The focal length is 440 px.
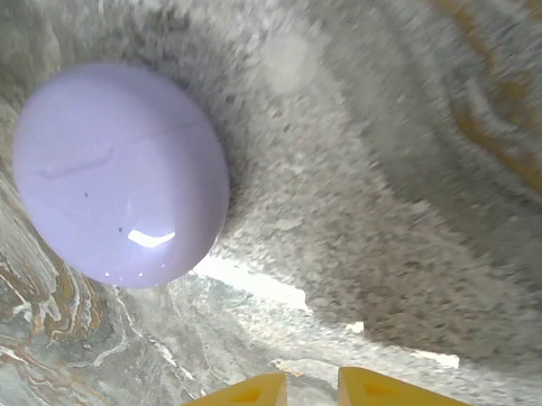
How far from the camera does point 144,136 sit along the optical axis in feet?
0.28

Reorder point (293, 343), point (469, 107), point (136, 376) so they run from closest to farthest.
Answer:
1. point (469, 107)
2. point (293, 343)
3. point (136, 376)

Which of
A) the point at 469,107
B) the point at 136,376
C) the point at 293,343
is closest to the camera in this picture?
the point at 469,107

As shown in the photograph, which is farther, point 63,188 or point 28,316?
point 28,316

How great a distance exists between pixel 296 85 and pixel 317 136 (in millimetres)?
11

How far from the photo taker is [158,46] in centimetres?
10.0

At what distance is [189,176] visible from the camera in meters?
0.09

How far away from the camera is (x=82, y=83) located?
8.9cm

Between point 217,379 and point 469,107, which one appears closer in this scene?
point 469,107

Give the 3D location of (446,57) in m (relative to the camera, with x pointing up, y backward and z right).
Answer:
(0.026, -0.078, 0.032)

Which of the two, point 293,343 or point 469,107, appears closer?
point 469,107

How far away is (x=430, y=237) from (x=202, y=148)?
5.0 centimetres

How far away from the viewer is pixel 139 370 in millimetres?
134

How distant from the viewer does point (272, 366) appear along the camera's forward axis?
0.376 feet

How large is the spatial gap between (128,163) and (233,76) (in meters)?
0.03

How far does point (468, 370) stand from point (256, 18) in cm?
8.9

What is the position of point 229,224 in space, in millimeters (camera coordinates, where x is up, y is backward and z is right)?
(-5, -107, -10)

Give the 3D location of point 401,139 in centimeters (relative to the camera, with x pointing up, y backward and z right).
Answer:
(1.3, -8.6, 2.6)

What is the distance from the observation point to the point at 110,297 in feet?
0.42

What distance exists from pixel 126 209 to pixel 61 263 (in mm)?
57

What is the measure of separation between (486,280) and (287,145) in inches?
1.99

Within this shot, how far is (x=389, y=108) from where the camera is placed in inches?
3.33

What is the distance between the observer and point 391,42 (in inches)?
3.20
